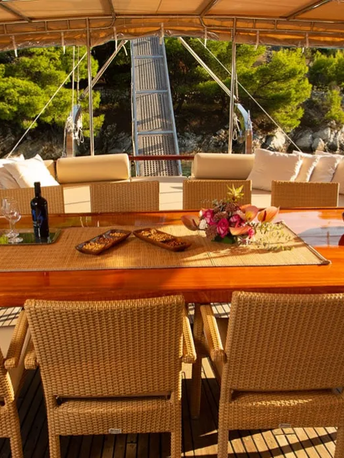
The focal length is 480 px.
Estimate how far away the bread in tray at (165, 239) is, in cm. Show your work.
Edges: (134, 230), (187, 248)
True span ≈ 24.7 cm
Span in pixels = √((187 − 134)² + (248 − 230)²) = 56 px
Distance = focal length × true span / span in pixels = 480 × 24.7 / 56 = 211.7 cm
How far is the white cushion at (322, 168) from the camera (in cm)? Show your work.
Edges: (328, 154), (321, 182)
True span ≈ 27.7 cm
Span in pixels = √((328 − 321)² + (182 − 154)²) = 29 px
Distance = focal length × true span / span in pixels = 480 × 27.7 / 29 = 458.5 cm
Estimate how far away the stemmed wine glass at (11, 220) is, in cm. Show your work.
Edges: (6, 198), (15, 243)
True span ≈ 21.0 cm
Span in pixels = √((15 − 6)² + (243 − 198)²) = 46 px
Distance = focal length × true span / span in pixels = 480 × 21.0 / 46 = 219.1 cm
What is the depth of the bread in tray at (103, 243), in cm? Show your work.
Edges: (81, 253), (129, 230)
True span ≈ 23.0 cm
Span in pixels = √((129 − 81)² + (253 − 230)²) = 53 px
Distance = focal length × true span / span in pixels = 480 × 23.0 / 53 = 208.3 cm
